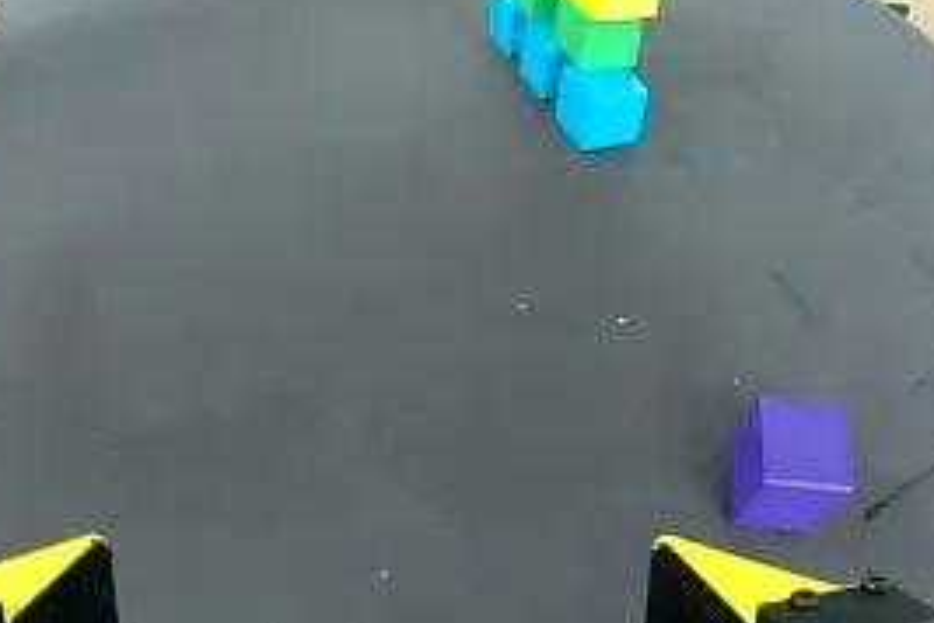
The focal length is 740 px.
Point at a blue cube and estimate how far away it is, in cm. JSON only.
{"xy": [599, 103], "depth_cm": 31.4}
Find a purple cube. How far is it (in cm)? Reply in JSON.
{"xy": [792, 470], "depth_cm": 18.3}
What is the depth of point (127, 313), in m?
0.274
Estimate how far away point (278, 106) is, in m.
0.363
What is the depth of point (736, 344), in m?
0.251
